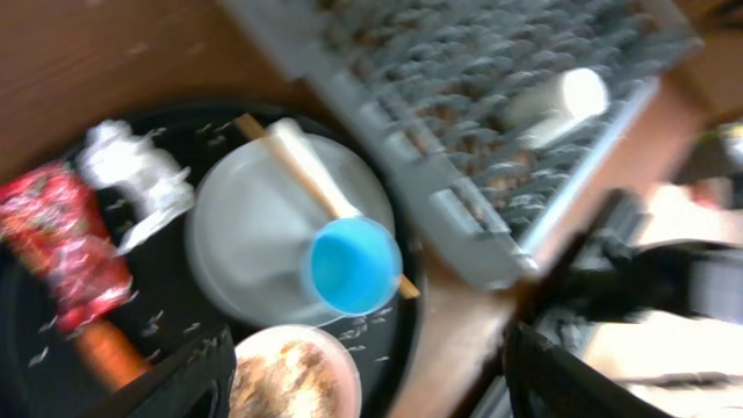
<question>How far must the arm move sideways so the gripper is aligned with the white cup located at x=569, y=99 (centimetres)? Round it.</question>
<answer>The left/right displacement of the white cup located at x=569, y=99 relative to the tool tip is 21 cm to the right.</answer>
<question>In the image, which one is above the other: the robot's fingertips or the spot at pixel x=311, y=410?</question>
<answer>In the image, the robot's fingertips are above the spot at pixel x=311, y=410.</answer>
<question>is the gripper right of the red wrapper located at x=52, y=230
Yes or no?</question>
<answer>yes</answer>
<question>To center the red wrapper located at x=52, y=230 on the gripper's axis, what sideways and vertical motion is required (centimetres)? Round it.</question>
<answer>To center the red wrapper located at x=52, y=230 on the tool axis, the gripper moves 25 cm to the left and 7 cm down.</answer>
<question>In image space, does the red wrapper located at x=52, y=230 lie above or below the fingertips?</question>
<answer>The red wrapper located at x=52, y=230 appears above the fingertips in the image.</answer>
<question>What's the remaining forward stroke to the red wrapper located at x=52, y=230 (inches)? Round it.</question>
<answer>To be level with the red wrapper located at x=52, y=230, the gripper must still advance 7 in.</answer>
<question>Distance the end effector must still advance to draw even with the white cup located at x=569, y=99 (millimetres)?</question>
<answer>In the gripper's forward direction, the gap from the tips to the white cup located at x=569, y=99 measures 344 mm.</answer>
